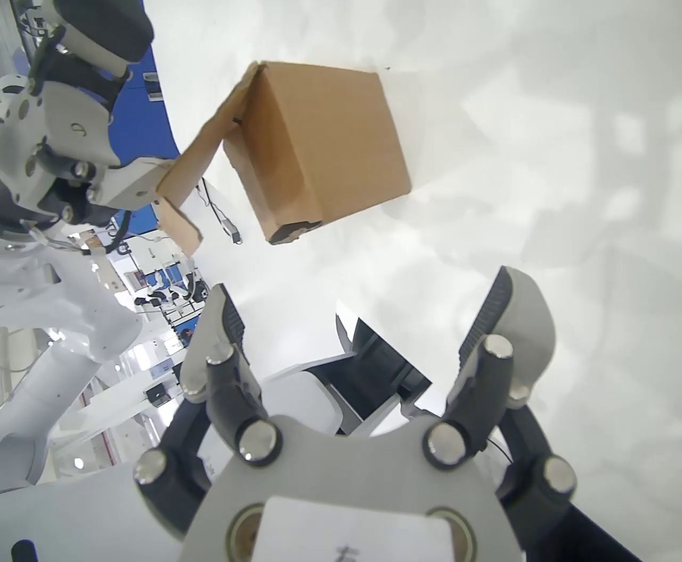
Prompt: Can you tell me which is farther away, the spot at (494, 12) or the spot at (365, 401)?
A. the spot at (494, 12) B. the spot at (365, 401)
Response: B. the spot at (365, 401)

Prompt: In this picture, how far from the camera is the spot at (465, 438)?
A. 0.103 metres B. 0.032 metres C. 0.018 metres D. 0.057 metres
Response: D. 0.057 metres

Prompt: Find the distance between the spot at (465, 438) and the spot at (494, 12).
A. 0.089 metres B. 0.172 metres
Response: B. 0.172 metres

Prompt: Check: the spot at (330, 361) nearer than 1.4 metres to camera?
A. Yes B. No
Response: A. Yes

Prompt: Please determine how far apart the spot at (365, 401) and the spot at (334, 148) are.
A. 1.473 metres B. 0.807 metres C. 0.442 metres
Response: B. 0.807 metres

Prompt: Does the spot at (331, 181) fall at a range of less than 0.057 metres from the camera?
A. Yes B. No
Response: B. No

